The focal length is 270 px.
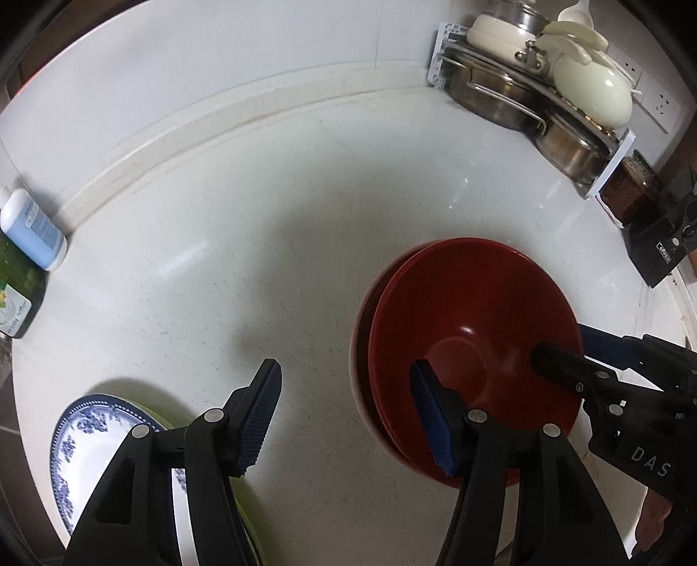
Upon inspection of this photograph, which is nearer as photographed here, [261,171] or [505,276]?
[505,276]

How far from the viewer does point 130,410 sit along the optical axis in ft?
0.389

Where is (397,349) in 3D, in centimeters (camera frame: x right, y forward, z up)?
(2.5, 12.8, -2.6)

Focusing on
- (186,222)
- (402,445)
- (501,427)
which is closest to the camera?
(501,427)

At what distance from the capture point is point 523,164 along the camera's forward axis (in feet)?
0.972

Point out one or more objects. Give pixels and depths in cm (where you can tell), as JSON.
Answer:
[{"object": "blue-patterned plate", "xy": [86, 439]}, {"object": "stacked red bowls", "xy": [475, 322], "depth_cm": 15.1}, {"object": "white countertop", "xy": [262, 227], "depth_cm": 21.4}, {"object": "green-rimmed plate", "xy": [250, 539]}, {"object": "pot rack", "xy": [610, 143]}]

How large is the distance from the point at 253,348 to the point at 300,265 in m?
0.071

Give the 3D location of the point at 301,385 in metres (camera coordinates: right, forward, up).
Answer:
(-0.028, 0.161, -0.056)

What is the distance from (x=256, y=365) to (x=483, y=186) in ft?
0.950

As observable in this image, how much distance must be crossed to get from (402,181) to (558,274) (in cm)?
19.0

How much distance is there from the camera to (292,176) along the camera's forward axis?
24.4 cm

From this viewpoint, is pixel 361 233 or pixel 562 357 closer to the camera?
pixel 562 357

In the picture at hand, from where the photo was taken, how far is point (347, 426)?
0.495 feet

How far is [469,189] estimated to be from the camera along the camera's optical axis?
0.825 ft

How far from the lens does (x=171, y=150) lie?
0.831 feet

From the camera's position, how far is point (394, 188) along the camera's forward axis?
24.2 centimetres

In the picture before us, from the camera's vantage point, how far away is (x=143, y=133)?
0.703 feet

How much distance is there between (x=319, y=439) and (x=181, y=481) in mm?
102
